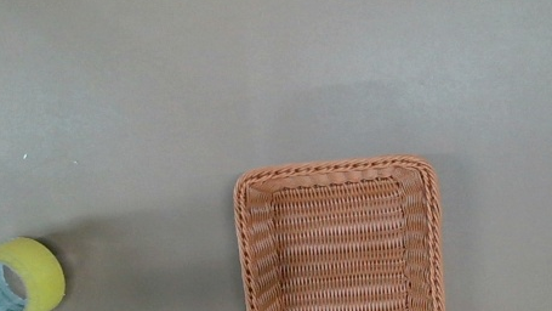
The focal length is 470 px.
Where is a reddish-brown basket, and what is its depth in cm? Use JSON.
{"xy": [341, 252], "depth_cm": 62.5}
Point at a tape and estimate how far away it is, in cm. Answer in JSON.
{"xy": [22, 260], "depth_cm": 58.9}
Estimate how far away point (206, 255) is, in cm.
63.8
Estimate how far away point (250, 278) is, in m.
0.581
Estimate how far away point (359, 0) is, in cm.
58.1
